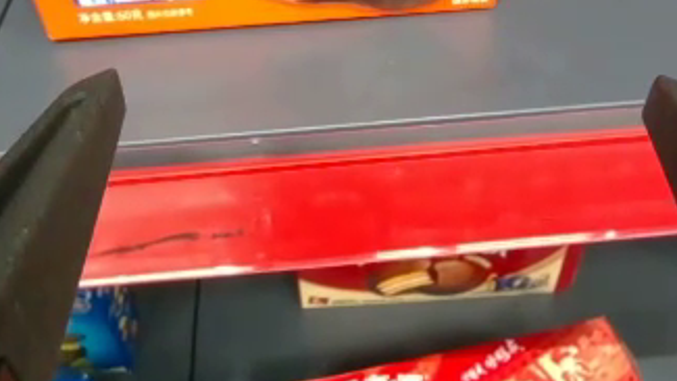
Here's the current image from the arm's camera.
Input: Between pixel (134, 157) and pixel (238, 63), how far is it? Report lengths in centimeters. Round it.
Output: 5 cm
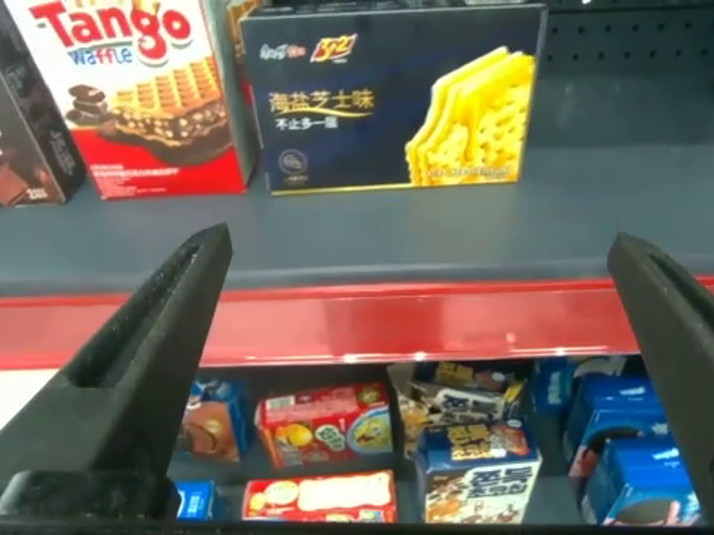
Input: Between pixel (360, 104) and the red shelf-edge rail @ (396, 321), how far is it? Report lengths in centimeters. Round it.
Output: 12 cm
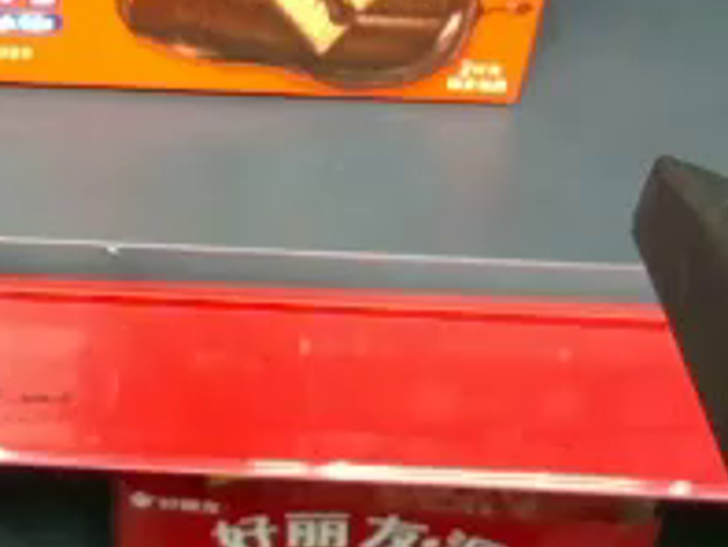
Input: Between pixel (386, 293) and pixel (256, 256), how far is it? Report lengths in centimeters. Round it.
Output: 3 cm
